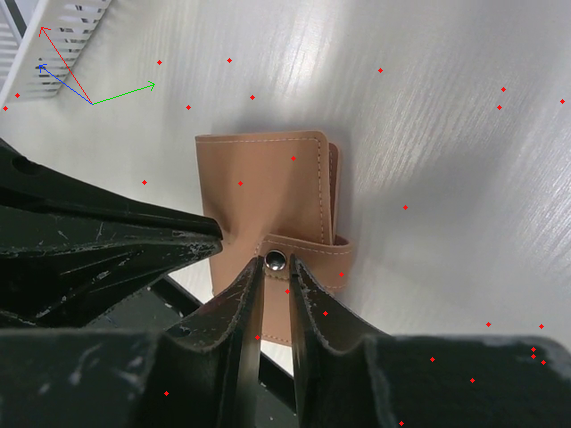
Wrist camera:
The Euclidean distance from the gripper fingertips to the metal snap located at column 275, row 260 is 1.1 cm.
